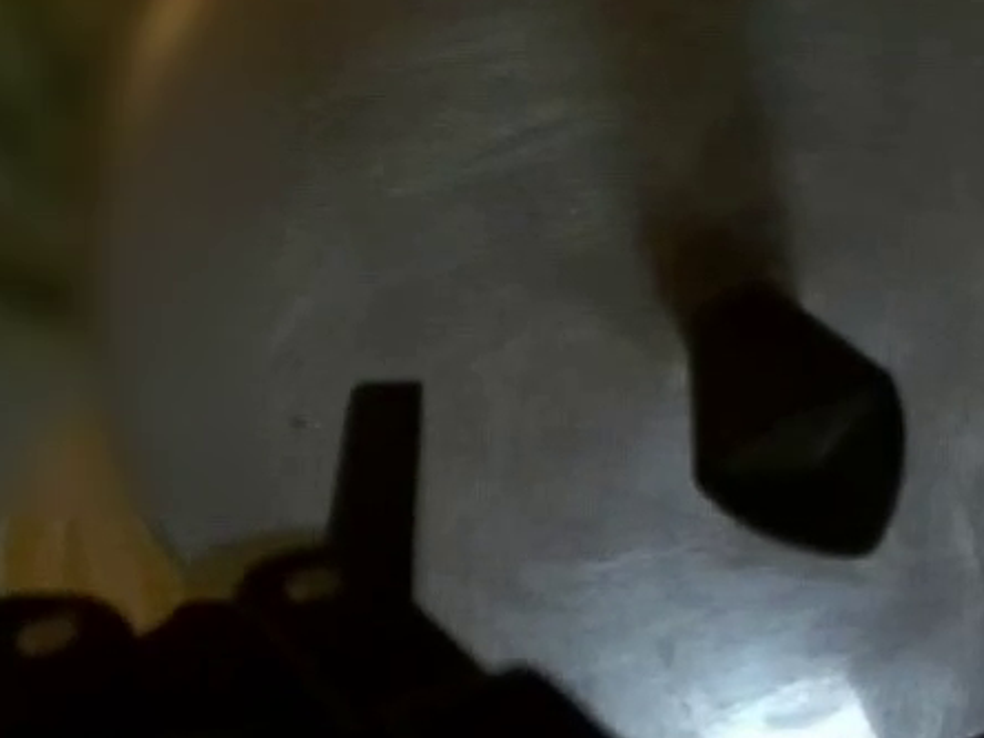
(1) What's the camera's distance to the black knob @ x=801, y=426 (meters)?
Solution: 0.16
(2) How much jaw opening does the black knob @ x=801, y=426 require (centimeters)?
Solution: 2
